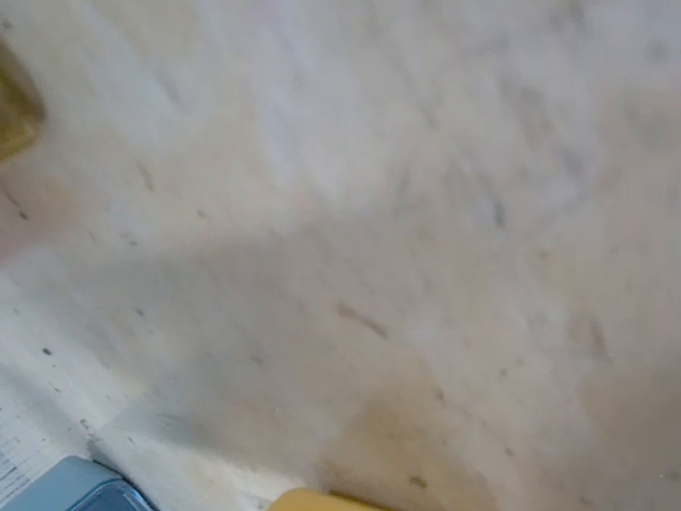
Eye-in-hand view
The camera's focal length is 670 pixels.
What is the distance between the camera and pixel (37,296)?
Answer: 204 millimetres
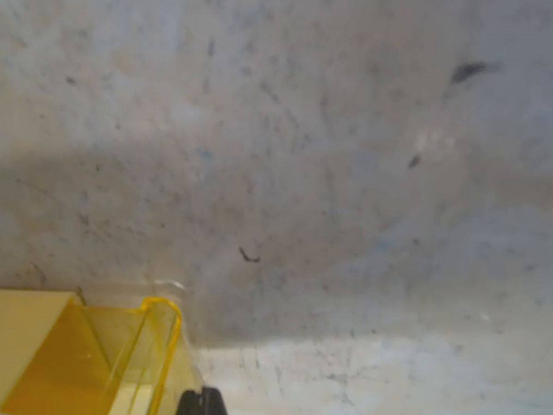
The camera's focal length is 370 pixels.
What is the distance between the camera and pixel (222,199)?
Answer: 73 millimetres
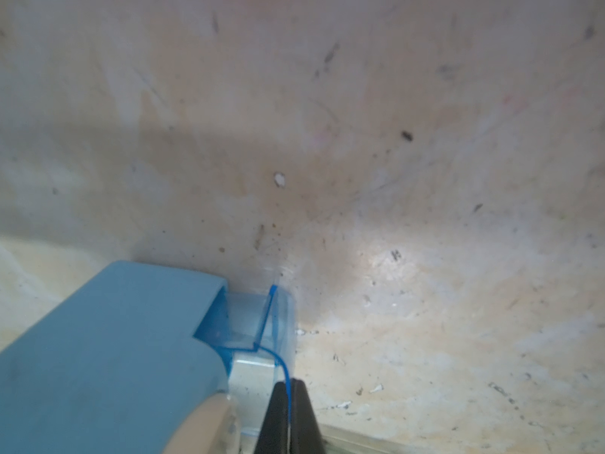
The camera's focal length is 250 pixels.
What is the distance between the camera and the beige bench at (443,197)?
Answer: 77 millimetres
